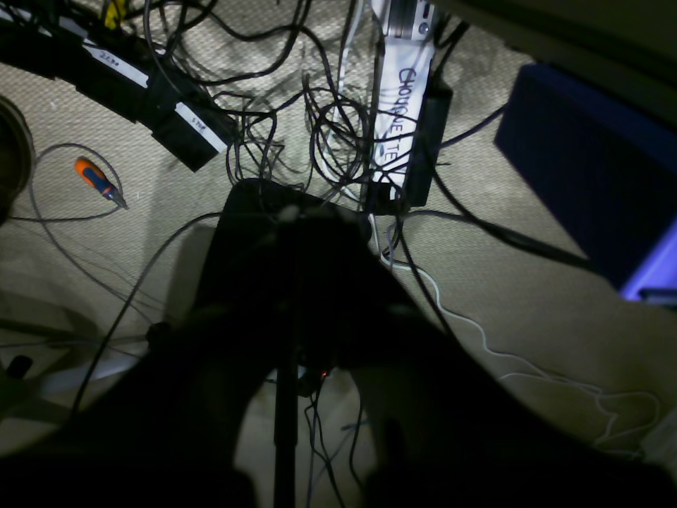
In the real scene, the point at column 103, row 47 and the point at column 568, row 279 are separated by 97.2 cm, point to point.
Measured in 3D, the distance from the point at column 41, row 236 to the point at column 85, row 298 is 18.6 cm.
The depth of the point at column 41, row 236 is 77.3 cm.
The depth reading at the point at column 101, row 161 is 67.2 cm.
